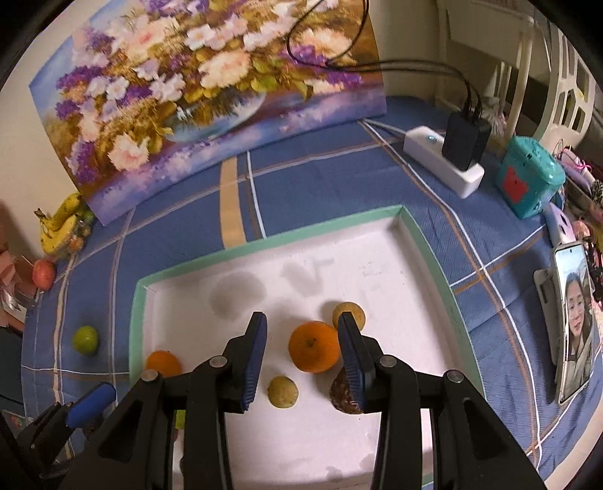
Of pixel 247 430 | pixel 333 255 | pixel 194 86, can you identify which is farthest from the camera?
pixel 194 86

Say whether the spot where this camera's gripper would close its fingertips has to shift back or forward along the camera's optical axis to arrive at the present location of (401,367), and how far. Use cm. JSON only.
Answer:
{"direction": "back", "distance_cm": 5.9}

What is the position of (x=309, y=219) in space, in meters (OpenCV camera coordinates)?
(0.009, -0.041, 0.237)

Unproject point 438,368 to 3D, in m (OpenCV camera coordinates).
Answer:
(0.110, 0.088, 0.146)

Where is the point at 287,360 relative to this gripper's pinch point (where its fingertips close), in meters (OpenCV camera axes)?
(-0.011, 0.046, 0.046)

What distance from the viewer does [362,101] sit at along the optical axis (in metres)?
0.30

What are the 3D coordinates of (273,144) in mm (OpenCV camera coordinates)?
(-43, -181, 332)

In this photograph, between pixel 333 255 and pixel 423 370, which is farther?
pixel 333 255

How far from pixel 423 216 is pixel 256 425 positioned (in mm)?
252

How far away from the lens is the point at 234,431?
14.9cm

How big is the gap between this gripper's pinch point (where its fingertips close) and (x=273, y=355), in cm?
7.0

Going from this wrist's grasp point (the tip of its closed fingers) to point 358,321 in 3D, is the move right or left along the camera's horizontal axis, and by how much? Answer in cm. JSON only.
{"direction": "right", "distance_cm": 4.2}

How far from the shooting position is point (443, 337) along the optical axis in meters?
0.16

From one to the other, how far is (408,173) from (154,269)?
13.41 inches

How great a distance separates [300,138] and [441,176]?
21.3 cm

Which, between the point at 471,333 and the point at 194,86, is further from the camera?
the point at 194,86

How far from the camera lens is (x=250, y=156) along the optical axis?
32.5 cm

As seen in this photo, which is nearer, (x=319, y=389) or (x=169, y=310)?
(x=319, y=389)

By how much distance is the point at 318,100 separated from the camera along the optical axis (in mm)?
295

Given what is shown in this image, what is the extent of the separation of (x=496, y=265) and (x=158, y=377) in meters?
0.28

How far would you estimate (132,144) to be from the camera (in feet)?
0.87

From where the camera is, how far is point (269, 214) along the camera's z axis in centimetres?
24.9

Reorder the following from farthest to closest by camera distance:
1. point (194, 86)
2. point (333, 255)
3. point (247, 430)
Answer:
1. point (194, 86)
2. point (333, 255)
3. point (247, 430)

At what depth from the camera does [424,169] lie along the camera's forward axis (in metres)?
0.25

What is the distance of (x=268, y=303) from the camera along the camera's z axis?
0.20 m

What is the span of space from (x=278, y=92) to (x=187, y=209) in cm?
21.7

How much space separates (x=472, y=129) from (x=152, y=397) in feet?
1.00
